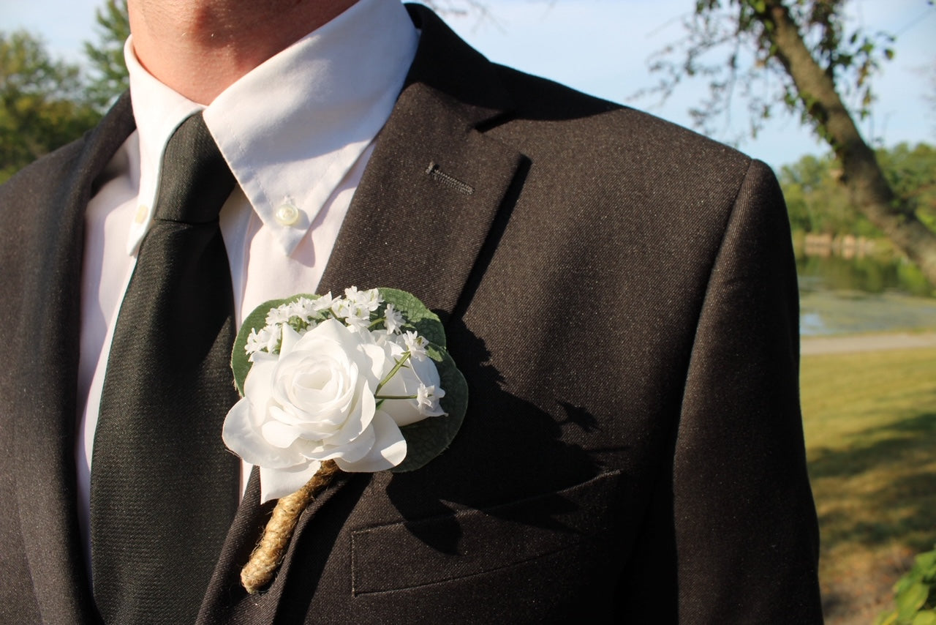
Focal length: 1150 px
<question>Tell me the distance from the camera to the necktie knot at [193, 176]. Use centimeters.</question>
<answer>About 48.5 centimetres</answer>
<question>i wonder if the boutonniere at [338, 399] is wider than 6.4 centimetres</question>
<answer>Yes</answer>
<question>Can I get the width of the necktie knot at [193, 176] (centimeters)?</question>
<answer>About 3.1 centimetres</answer>
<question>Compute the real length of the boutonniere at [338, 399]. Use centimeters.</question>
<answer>About 12.2 centimetres</answer>
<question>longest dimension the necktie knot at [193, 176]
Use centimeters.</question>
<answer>About 4.7 centimetres</answer>
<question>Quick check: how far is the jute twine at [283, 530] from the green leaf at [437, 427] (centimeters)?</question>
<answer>About 7.1 centimetres</answer>
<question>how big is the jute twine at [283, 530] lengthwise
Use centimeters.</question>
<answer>About 5.8 centimetres</answer>
